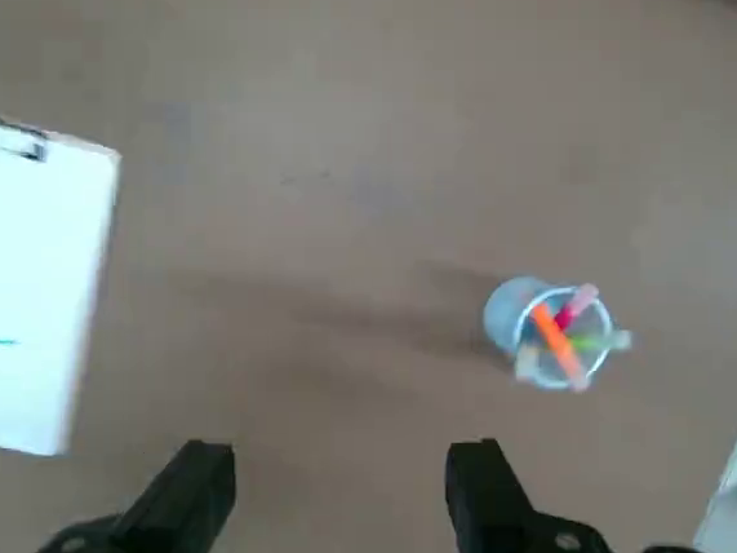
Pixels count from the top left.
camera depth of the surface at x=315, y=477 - 0.527 m
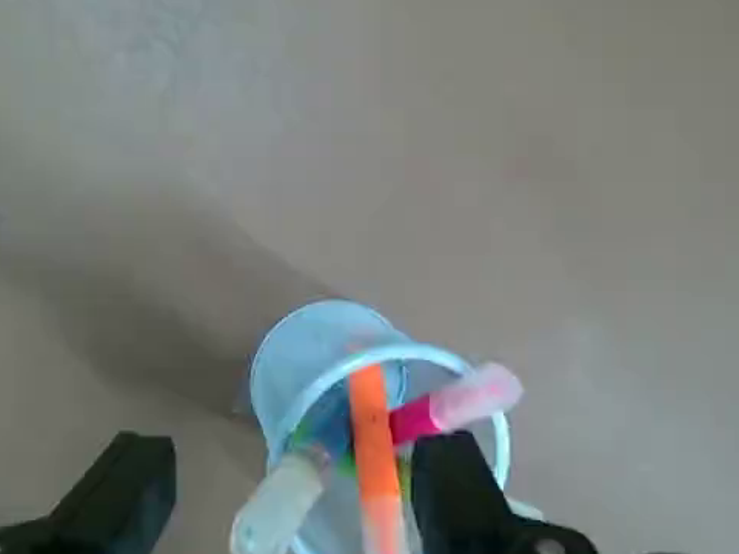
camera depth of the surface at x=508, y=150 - 0.308 m
